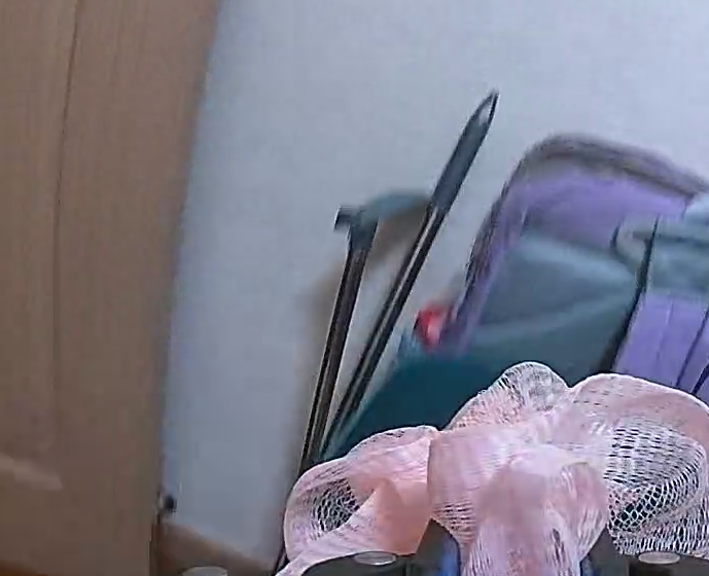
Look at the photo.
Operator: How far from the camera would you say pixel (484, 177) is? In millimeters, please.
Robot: 714 millimeters.
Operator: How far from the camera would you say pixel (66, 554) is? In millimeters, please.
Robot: 1005 millimeters.
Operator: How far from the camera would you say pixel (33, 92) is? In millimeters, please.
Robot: 692 millimeters.
